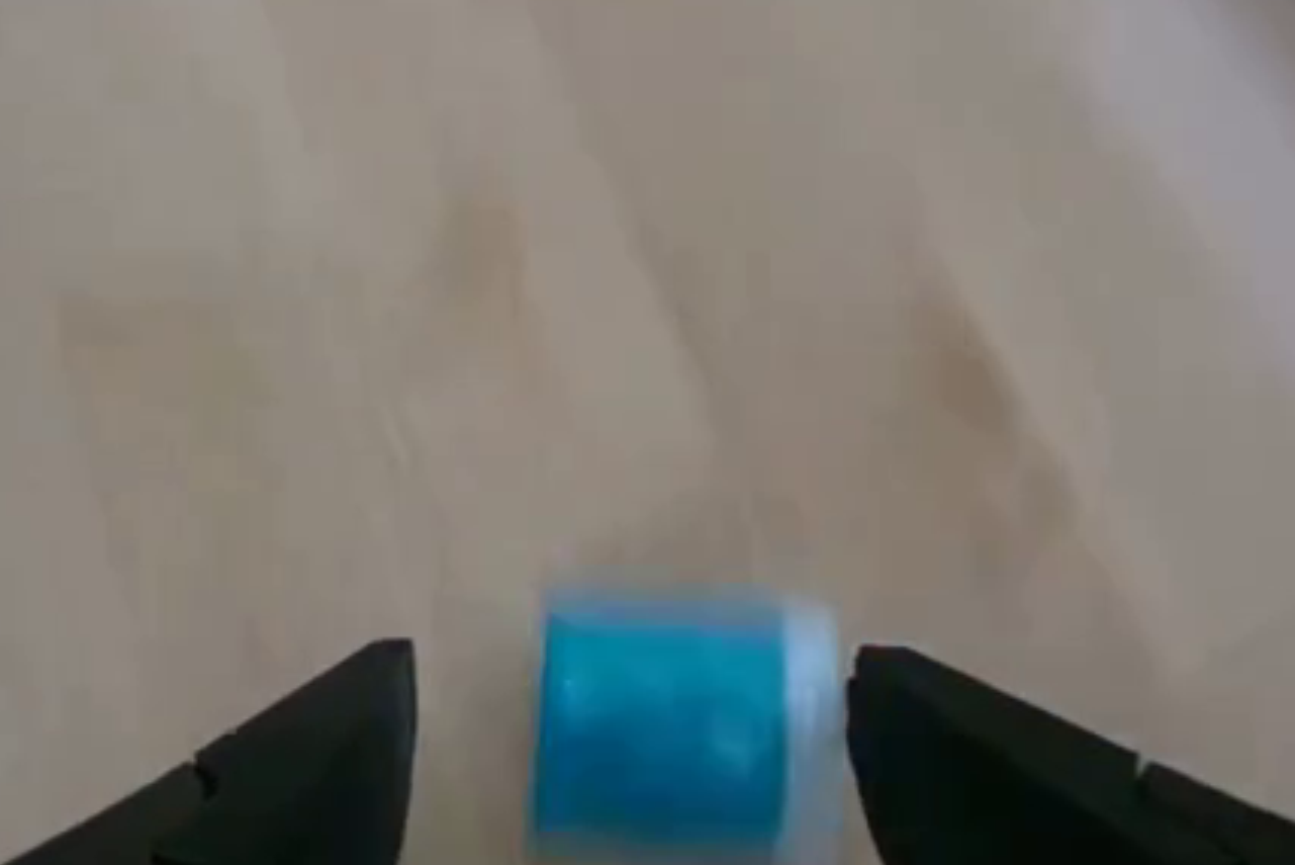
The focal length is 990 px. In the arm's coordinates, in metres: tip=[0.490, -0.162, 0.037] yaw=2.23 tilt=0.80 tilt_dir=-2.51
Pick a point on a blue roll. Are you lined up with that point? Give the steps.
Blue roll: at (665, 729)
Where the gripper would land if lowered vertically: (629, 680)
Error right in the picture ≈ 0.004 m
Error up in the picture ≈ -0.007 m
Picture right, in the arm's axes = (cos(yaw), sin(yaw)) = (cos(2.23), sin(2.23)) = (-0.612, 0.790)
Picture up, in the arm's axes = (-sin(yaw), cos(yaw)) = (-0.790, -0.612)
Move = error right × picture right + error up × picture up = 0.004 × (-0.612, 0.790) + (-0.007) × (-0.790, -0.612) = (0.003, 0.007) m
Goal = tip + move = (0.490, -0.162) + (0.003, 0.007) = (0.493, -0.155) m
Length of the move = √(0.003² + 0.007²) = 0.008 m
Lined up (within 0.02 m)? 0.008 < 0.02, so yes
